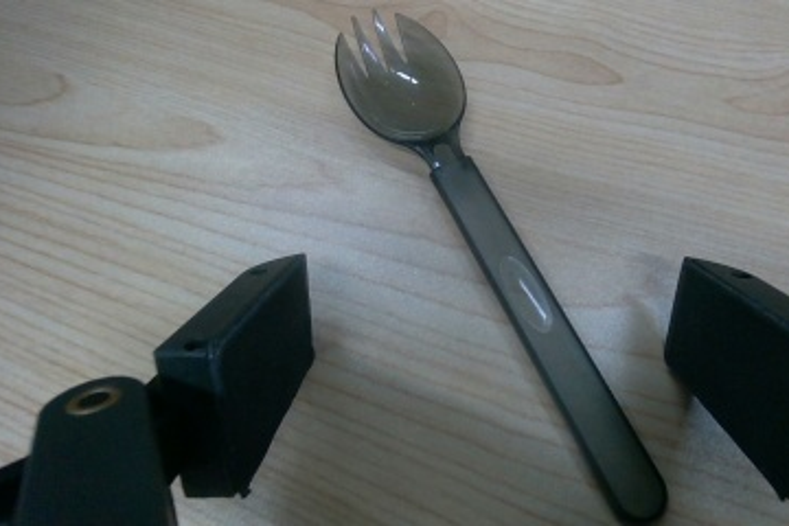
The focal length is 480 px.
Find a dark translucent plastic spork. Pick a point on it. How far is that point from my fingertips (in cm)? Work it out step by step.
Where the fingertips would meet: at (479, 290), depth ≈ 11.2 cm
Dark translucent plastic spork: at (406, 93), depth ≈ 12.5 cm
Forward = object depth - fingertip depth = 12.5 - 11.2 = 1.3 cm
Right of the fingertips ≈ -1.8 cm
Down from the fingertips ≈ -5.1 cm
Total distance = √(forward² + right² + down²) = √(1.3² + (-1.8)² + (-5.1)²) = 5.6 cm
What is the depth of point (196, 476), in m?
0.065
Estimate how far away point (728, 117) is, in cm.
12.8
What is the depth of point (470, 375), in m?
0.101
